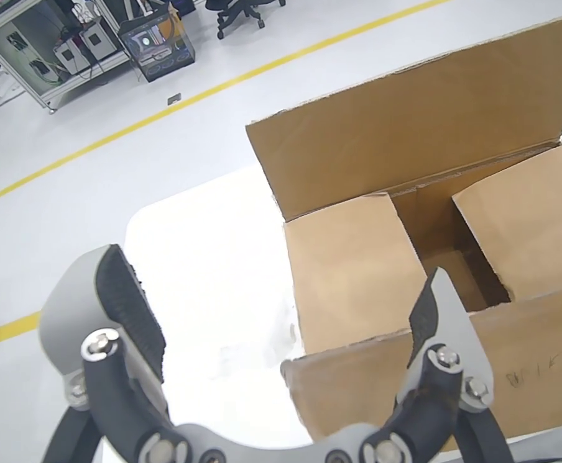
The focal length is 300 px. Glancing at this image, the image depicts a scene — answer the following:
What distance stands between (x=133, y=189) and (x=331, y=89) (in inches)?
53.88

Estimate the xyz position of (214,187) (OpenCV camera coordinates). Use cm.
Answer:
(-14.8, -9.9, 67.4)

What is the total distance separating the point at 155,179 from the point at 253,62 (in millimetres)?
1221

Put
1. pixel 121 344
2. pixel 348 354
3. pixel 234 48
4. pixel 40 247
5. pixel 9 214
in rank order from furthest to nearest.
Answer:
1. pixel 234 48
2. pixel 9 214
3. pixel 40 247
4. pixel 348 354
5. pixel 121 344

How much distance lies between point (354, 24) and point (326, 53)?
0.399 metres

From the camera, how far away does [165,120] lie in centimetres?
225.8

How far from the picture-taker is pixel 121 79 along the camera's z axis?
2.989 metres

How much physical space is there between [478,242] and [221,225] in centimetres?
44.2

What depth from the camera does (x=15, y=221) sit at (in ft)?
6.909

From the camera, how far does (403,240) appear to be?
0.290 meters

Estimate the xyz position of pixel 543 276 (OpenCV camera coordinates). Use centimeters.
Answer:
(23.3, 3.9, 25.1)

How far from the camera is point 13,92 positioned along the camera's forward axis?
4.105 m

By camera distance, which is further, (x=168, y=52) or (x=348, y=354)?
(x=168, y=52)

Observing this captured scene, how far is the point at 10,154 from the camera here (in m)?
2.863

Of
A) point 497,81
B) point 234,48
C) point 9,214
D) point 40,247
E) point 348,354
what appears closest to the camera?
point 348,354

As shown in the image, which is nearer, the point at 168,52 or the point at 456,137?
the point at 456,137

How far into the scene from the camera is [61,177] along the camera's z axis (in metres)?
2.256

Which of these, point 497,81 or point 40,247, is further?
point 40,247

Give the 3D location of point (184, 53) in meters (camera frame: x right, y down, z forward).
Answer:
(-0.845, -1.570, 2.678)

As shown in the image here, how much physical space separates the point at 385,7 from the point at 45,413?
10.685 feet

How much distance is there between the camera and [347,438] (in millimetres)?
60

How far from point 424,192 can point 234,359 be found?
1.135 feet

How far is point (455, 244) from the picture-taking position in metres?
0.418
